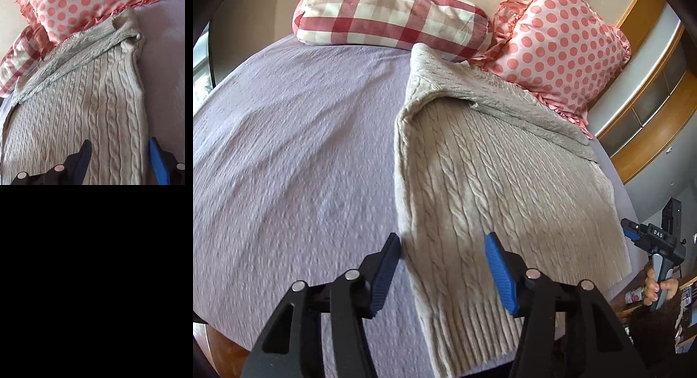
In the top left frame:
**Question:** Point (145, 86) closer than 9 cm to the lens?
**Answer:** No

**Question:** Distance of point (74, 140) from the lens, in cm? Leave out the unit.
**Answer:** 16.3

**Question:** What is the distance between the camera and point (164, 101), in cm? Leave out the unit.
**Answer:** 12.4

